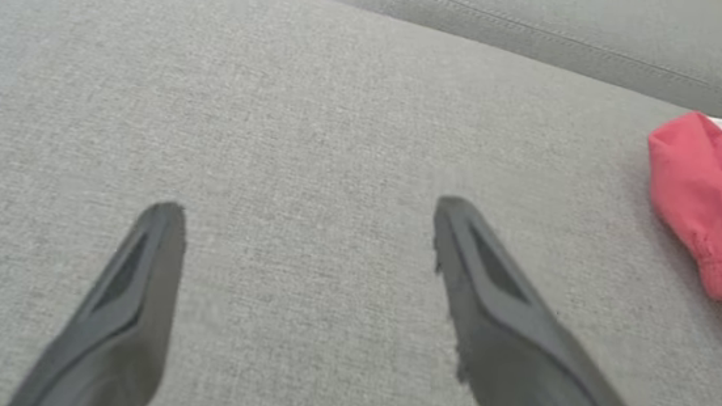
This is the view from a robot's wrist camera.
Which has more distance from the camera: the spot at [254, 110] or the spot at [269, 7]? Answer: the spot at [269, 7]
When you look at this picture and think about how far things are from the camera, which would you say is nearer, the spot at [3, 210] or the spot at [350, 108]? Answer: the spot at [3, 210]
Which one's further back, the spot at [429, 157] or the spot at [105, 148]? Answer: the spot at [429, 157]
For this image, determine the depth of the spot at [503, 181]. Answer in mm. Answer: 305 mm
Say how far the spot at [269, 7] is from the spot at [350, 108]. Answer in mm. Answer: 117 mm
